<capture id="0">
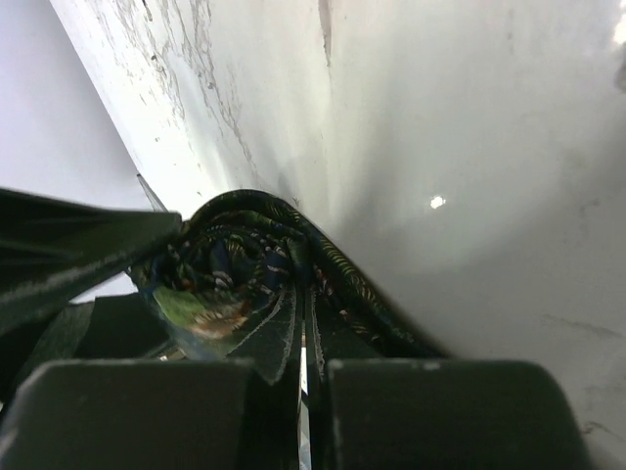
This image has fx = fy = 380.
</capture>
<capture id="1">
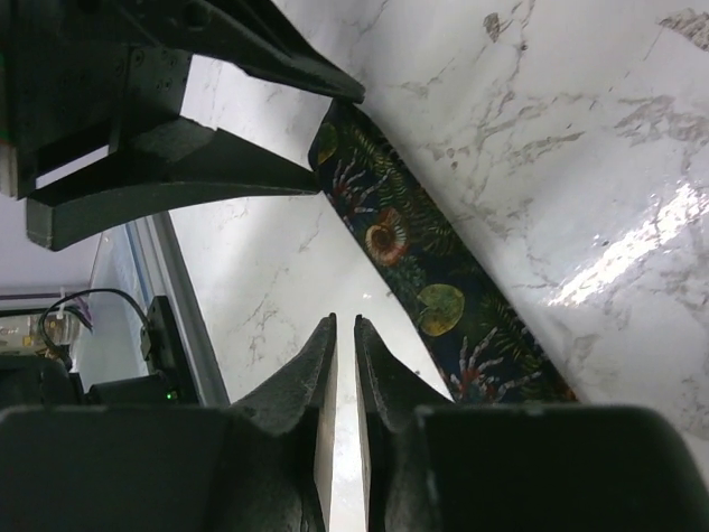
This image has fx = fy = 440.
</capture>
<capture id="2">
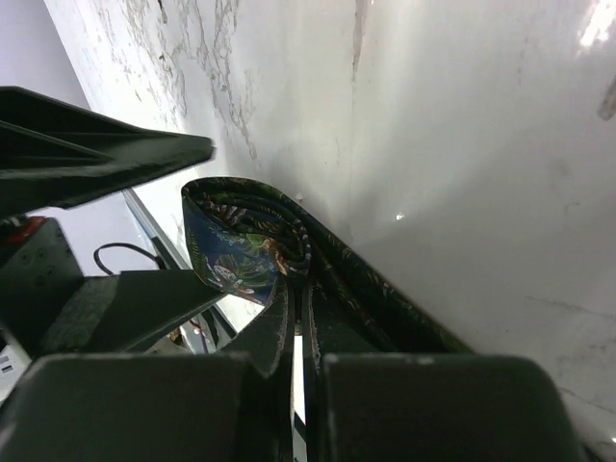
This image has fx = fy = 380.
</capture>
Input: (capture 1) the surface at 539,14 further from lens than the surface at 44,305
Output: No
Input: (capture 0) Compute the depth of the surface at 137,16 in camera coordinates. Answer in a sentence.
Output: The z-distance from the camera to the surface at 137,16 is 7.2 inches.
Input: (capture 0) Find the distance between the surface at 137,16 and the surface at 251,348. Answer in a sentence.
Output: The Euclidean distance from the surface at 137,16 to the surface at 251,348 measures 7.0 inches.
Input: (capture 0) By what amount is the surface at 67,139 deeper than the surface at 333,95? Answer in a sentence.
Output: The offset in depth of the surface at 67,139 relative to the surface at 333,95 is 20.4 inches.
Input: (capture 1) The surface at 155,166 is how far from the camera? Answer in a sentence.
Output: The surface at 155,166 appears at a camera distance of 6.9 inches.
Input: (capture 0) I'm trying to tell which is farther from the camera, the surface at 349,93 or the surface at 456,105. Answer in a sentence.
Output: Measured from the camera, the farther of the surface at 349,93 and the surface at 456,105 is the surface at 349,93.
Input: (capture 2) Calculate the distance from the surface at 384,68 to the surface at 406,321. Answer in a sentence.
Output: A string stretched from the surface at 384,68 to the surface at 406,321 would measure 2.8 inches.
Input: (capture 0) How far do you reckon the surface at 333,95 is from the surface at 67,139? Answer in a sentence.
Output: The distance separating the surface at 333,95 and the surface at 67,139 is roughly 26.0 inches.
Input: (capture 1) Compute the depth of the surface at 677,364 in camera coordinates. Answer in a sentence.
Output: The z-distance from the camera to the surface at 677,364 is 4.6 inches.
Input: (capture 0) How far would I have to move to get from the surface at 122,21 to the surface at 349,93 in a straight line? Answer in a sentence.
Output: The 3D distance between the surface at 122,21 and the surface at 349,93 comes to 7.7 inches.
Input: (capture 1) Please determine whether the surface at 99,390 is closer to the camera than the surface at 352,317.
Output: No
